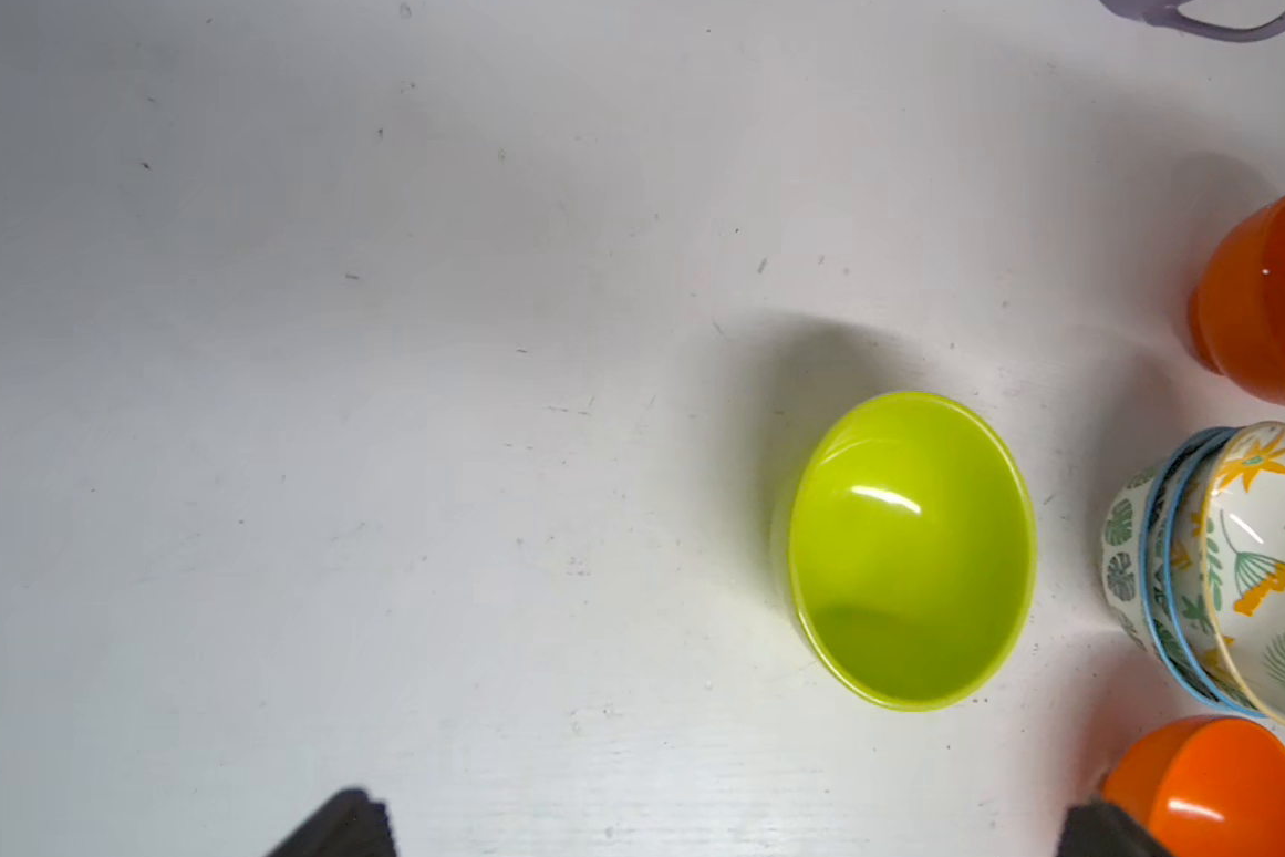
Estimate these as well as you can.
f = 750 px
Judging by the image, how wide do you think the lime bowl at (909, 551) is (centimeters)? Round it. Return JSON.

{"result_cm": 10}

